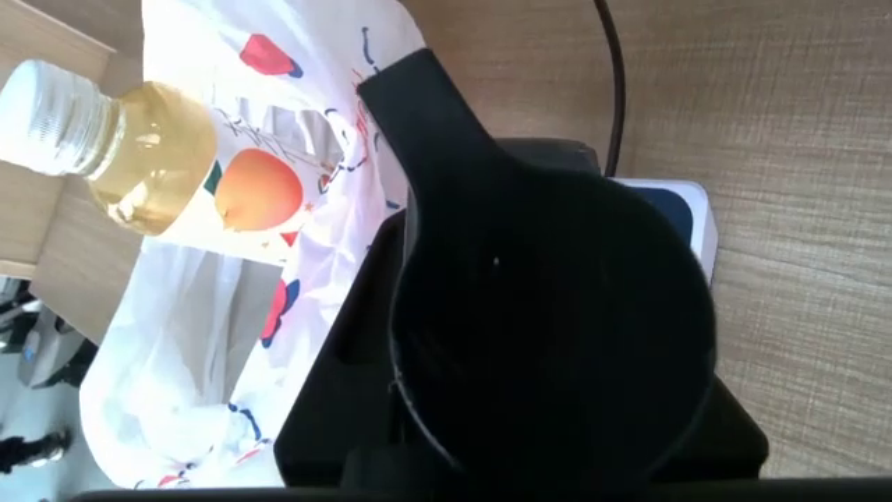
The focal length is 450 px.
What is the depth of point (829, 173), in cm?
18.4
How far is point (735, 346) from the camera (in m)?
0.185
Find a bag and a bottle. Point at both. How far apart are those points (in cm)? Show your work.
Bag: at (273, 57), depth ≈ 20.5 cm
Bottle: at (200, 181), depth ≈ 19.5 cm
Difference in the image plane ≈ 6.5 cm
Depth difference = 20.5 − 19.5 = 1.0 cm
Distance = √(difference in the image plane² + depth difference²) = √(6.5² + 1.0²) = 6.6 cm
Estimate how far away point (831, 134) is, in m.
0.187
